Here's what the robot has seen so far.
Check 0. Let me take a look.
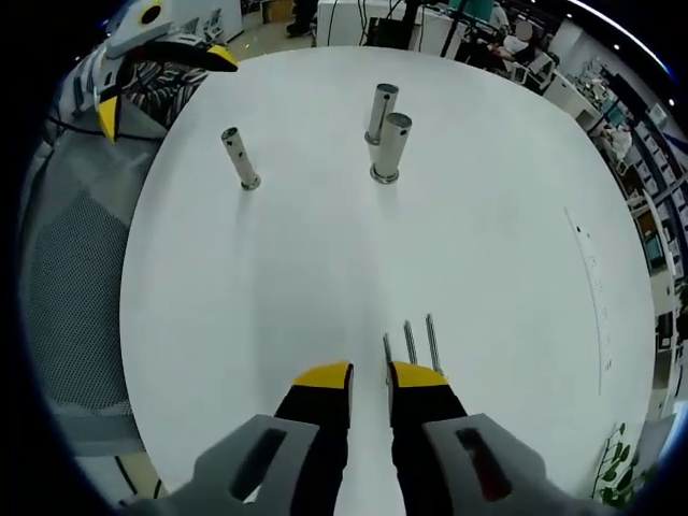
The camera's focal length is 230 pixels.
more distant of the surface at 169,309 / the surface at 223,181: the surface at 223,181
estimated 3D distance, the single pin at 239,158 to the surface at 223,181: 56 millimeters
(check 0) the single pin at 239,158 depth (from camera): 145 millimeters
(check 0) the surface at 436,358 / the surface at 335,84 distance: 352 millimeters
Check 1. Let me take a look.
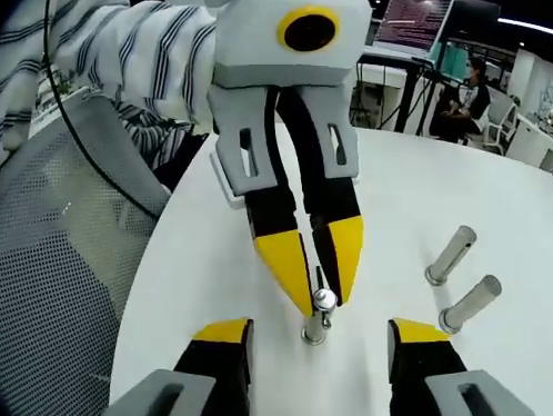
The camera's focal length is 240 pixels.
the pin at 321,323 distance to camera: 123 millimeters
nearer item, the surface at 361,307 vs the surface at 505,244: the surface at 361,307
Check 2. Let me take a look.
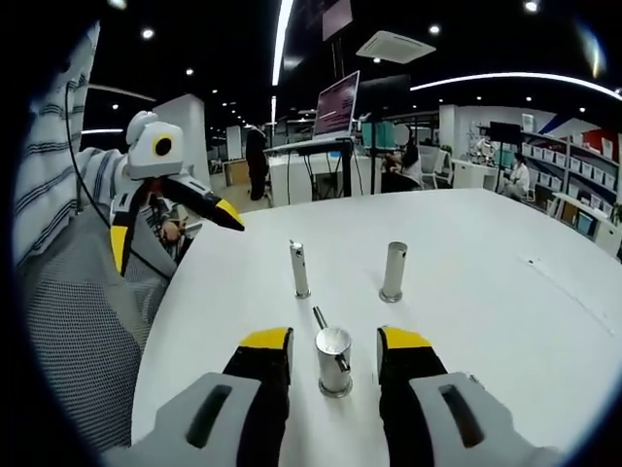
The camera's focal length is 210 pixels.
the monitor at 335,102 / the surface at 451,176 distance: 3039 millimeters
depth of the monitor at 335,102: 645 millimeters
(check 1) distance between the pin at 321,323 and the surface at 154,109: 228 millimeters
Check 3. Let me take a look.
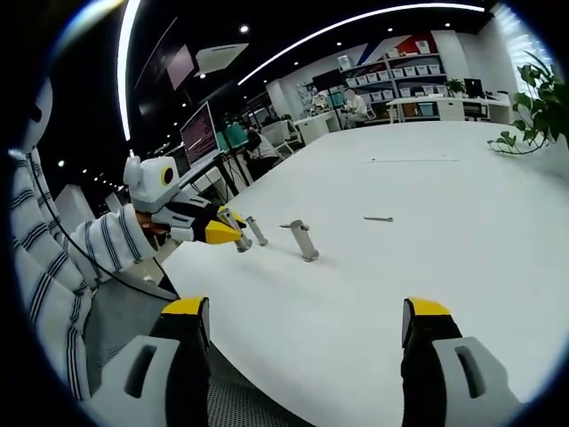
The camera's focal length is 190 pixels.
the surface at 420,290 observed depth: 169 millimeters
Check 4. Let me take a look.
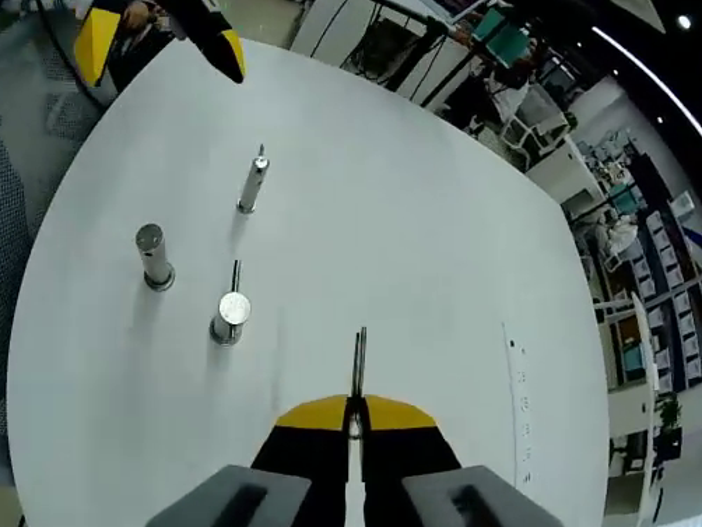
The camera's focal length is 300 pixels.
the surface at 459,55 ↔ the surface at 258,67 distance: 1735 millimeters
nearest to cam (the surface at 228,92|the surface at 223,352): the surface at 223,352
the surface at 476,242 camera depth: 430 millimeters
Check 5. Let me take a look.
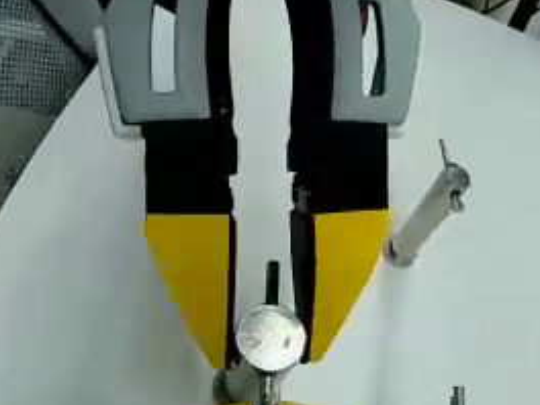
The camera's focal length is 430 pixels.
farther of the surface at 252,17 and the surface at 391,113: the surface at 252,17
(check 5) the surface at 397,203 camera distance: 237 millimeters
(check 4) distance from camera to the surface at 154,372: 172 millimeters
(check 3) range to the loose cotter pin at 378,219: 300 millimeters
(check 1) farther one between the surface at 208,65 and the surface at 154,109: the surface at 154,109
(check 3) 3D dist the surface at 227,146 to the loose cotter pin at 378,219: 1927 millimeters
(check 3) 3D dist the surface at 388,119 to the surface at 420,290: 5011 millimeters
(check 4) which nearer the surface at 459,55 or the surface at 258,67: the surface at 258,67
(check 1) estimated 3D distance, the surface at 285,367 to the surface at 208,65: 219 millimeters
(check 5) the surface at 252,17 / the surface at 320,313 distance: 284 millimeters
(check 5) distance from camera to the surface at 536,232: 245 millimeters
